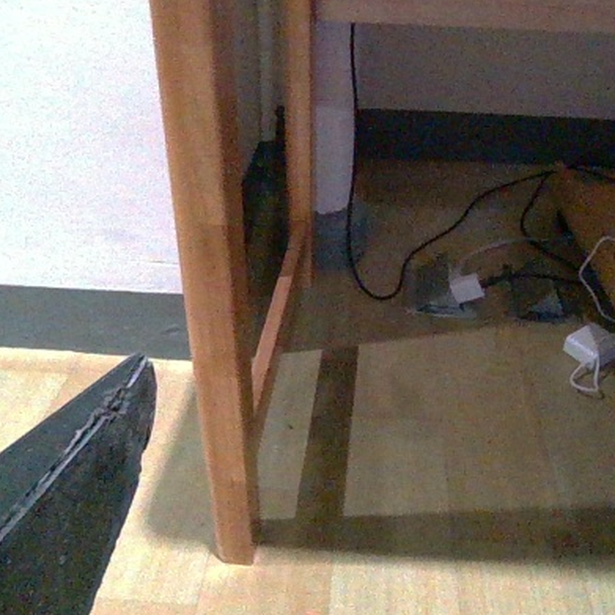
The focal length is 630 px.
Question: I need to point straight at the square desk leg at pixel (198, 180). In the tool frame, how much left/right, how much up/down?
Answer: Move 10.0 cm left and 8.7 cm down.

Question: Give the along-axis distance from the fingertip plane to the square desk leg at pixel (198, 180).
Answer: About 28.1 cm, forward only.

